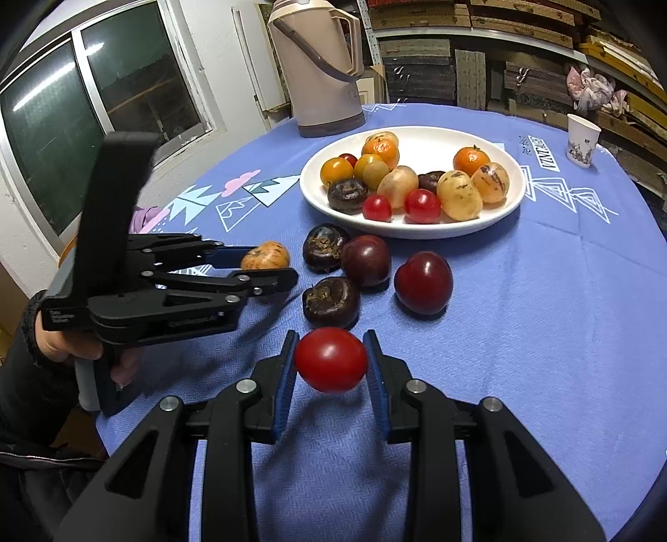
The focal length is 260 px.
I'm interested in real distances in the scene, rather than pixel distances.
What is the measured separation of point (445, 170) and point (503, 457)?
0.320m

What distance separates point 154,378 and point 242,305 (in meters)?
0.141

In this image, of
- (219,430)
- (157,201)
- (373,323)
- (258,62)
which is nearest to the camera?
(219,430)

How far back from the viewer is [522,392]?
0.113 m

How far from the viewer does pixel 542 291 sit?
0.503ft

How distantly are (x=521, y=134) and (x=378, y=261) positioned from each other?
0.478 metres

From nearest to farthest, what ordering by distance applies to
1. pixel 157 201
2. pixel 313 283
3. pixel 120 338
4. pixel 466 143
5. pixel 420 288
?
pixel 120 338 < pixel 420 288 < pixel 313 283 < pixel 466 143 < pixel 157 201

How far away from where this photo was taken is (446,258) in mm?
200

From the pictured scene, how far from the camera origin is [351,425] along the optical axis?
0.130 metres

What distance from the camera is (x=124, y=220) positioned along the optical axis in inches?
3.41

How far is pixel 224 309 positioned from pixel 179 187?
4.520 ft

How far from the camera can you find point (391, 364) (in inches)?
3.59

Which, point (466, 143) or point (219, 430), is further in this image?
point (466, 143)

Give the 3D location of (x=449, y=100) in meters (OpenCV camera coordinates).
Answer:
(0.625, -0.921, 1.055)

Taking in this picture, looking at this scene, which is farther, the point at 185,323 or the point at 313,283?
the point at 313,283

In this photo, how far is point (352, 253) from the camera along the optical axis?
182mm

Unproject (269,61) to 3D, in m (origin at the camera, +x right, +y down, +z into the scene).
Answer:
(-0.410, -1.364, 1.218)

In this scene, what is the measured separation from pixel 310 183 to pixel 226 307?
19.8 cm

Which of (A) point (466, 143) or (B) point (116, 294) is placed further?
(A) point (466, 143)

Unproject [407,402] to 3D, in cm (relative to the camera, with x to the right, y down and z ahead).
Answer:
(2.4, 4.1, 7.2)

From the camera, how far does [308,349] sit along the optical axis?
0.101 meters

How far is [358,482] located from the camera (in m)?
0.104

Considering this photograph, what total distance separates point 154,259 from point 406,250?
0.198m
